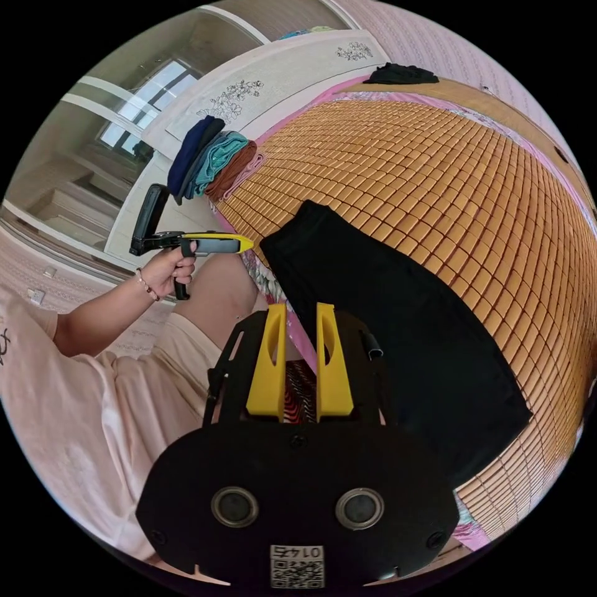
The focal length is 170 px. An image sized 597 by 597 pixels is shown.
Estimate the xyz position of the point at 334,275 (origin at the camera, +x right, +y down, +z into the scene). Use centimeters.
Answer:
(5.0, -4.3, 25.0)

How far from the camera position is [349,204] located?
275mm

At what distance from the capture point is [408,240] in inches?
8.34

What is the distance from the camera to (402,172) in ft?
0.80

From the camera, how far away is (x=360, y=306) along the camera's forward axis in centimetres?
22.1

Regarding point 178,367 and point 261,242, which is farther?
point 261,242

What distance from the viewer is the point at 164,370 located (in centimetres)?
20.5

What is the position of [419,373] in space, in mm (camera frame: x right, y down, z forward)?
(143, 82, 172)

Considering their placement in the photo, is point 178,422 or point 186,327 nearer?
point 178,422

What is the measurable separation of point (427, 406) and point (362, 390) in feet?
0.60

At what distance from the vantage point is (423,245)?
200mm

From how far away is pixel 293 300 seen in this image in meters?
0.27

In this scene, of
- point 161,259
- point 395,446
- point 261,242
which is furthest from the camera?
point 261,242

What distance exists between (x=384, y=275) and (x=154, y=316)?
145.6 centimetres

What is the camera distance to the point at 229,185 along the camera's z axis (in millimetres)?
513

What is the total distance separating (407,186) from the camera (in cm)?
23.1

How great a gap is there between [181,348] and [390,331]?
31.7cm

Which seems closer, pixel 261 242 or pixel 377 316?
pixel 377 316

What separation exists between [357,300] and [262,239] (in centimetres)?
25.0

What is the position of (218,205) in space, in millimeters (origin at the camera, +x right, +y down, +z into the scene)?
(-310, -378, 560)

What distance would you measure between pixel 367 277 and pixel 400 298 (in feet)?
0.17

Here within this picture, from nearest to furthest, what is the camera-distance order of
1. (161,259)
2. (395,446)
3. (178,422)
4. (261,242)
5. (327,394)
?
(395,446) < (327,394) < (178,422) < (161,259) < (261,242)

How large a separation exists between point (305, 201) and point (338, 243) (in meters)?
0.13
